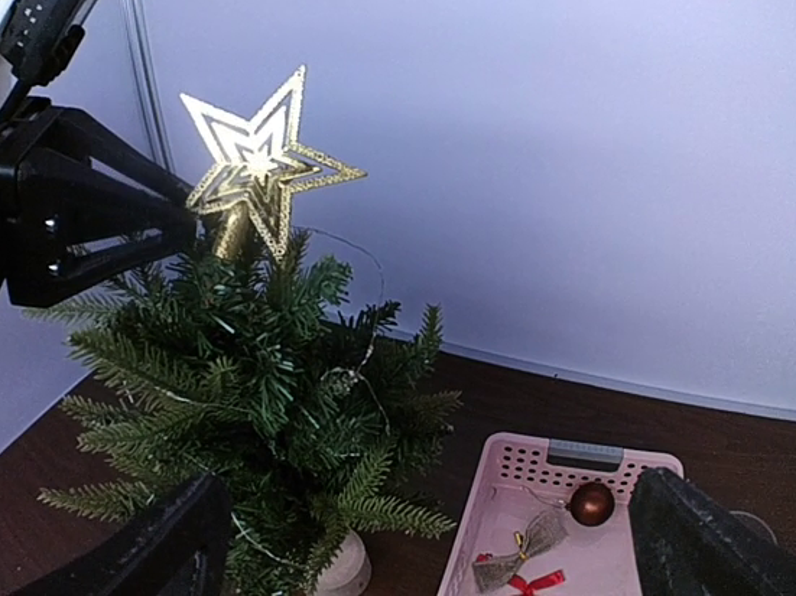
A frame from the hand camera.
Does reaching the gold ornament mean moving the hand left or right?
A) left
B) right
A) left
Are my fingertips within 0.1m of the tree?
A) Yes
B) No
B) No
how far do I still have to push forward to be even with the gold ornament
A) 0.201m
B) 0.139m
B) 0.139m
